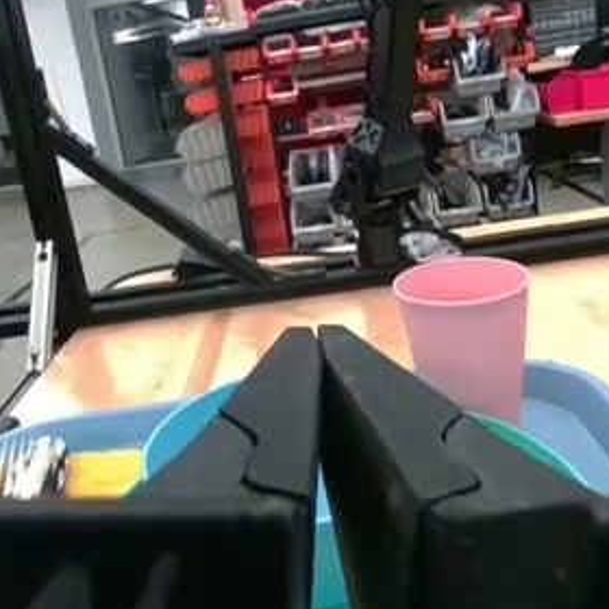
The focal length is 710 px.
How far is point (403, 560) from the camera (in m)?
0.065
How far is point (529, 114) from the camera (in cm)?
218.7
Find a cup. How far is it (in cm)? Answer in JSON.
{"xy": [479, 314], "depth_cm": 39.9}
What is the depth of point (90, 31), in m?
4.958
